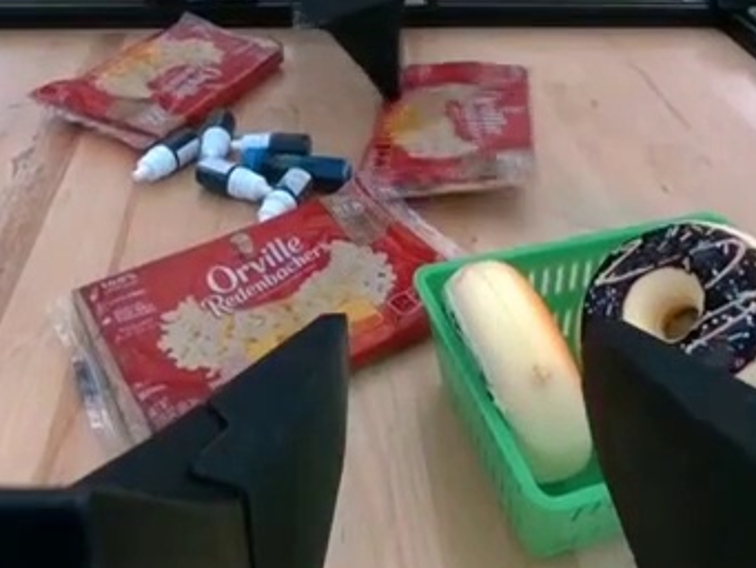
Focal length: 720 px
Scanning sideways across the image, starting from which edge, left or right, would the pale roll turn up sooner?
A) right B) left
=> A
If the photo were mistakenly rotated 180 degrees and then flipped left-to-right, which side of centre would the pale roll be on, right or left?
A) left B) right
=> B
